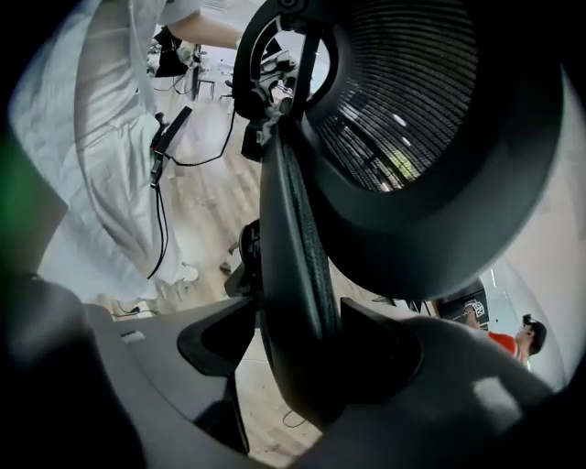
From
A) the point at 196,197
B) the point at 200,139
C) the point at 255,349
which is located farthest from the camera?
the point at 200,139

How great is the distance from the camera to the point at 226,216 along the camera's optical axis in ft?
3.751

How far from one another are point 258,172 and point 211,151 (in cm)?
64.7

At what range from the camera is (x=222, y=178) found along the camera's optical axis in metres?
1.301

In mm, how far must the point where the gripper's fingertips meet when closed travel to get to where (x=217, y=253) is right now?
1047

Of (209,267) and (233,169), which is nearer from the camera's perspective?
(209,267)

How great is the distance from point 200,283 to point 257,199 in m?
0.956

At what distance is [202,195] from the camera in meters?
1.107

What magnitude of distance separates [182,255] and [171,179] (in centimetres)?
77.8

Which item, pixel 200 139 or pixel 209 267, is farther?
pixel 200 139

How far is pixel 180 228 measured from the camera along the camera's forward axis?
89.6cm

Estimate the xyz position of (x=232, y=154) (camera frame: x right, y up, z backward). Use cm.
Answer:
(-78.7, 99.5, -151.9)

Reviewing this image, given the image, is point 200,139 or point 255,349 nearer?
point 255,349

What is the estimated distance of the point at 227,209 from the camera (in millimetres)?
1179

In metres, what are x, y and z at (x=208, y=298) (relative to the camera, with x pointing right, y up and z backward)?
(-0.587, -0.442, -0.801)

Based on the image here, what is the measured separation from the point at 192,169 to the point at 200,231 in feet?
2.379

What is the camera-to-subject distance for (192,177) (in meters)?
1.128

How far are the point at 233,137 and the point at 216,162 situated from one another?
2.180 feet

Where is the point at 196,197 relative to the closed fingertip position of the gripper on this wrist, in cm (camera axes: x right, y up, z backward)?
(-87.2, 37.5, -96.1)

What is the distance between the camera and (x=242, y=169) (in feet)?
4.866

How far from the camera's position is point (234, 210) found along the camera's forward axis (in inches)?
47.72

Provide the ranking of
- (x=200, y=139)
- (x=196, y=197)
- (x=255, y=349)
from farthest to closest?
(x=200, y=139), (x=196, y=197), (x=255, y=349)

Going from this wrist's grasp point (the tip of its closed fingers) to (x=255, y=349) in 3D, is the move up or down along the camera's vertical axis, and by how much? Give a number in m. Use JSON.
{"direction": "down", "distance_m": 0.768}

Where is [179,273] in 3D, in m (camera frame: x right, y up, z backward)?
(-0.736, -0.256, -0.712)

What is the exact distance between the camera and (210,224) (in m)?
1.036

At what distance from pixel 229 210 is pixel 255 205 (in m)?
0.266
